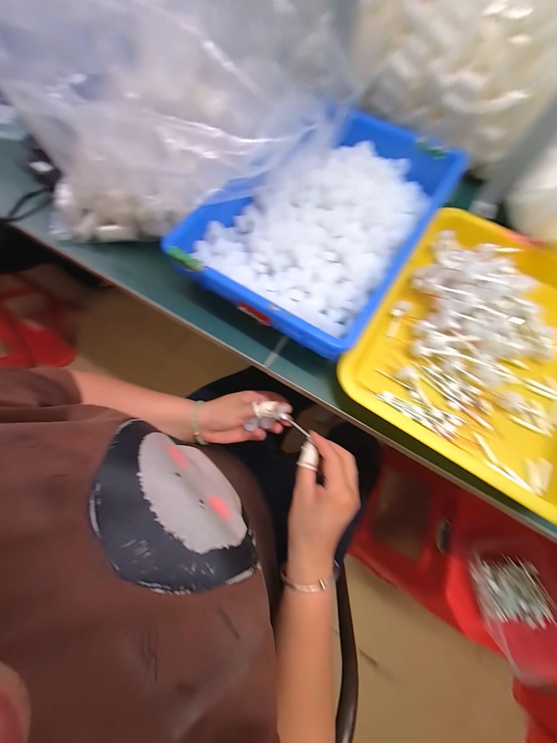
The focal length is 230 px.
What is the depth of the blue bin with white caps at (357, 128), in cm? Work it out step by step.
Opposite edges: (374, 117), (247, 312)
Real span ≈ 31.6 cm
Span in pixels = sqrt((374 - 247)^2 + (312 - 117)^2) = 233 px
Depth = focal length * real span / span in pixels = 230 * 31.6 / 233 = 31.2 cm
